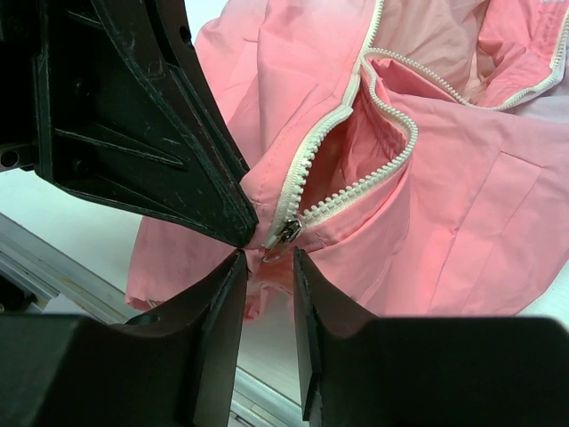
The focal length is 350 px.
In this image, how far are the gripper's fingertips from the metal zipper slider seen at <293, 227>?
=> 19 millimeters, roughly.
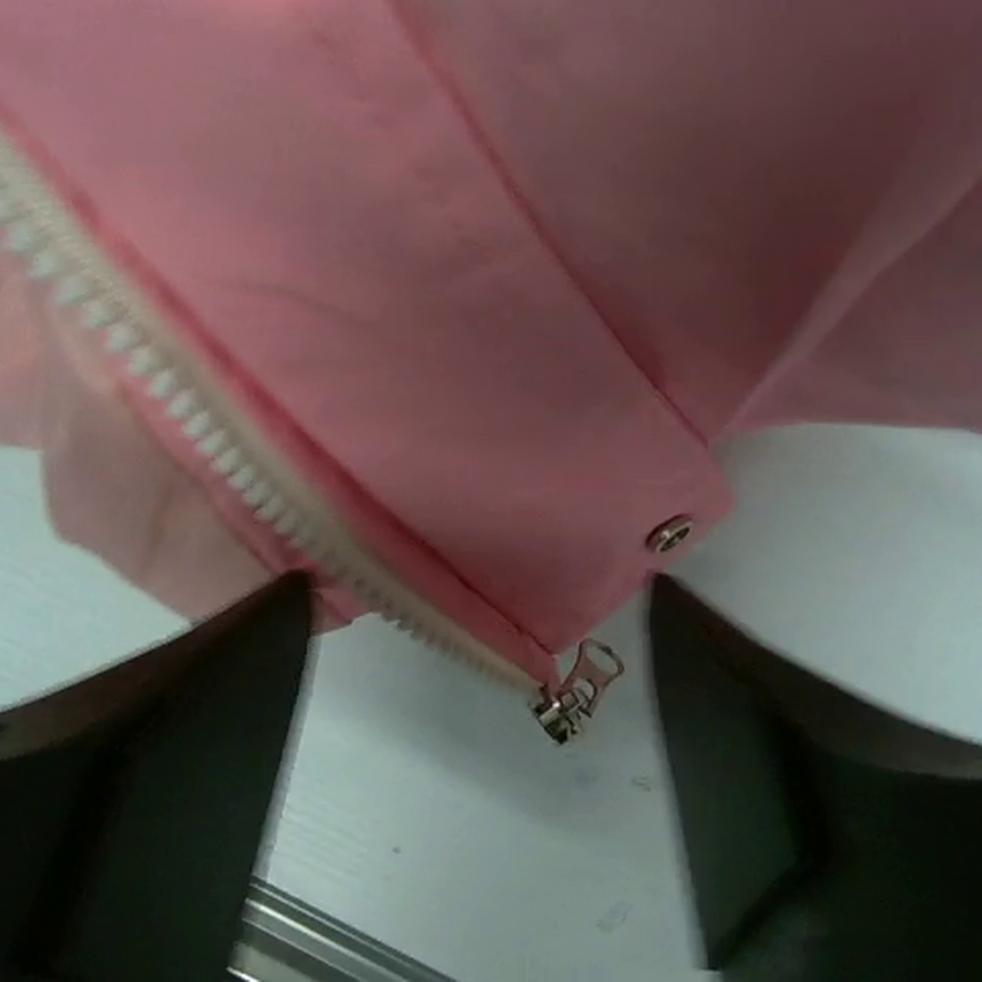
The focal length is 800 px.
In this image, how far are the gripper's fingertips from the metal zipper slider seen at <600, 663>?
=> 66 millimeters, roughly.
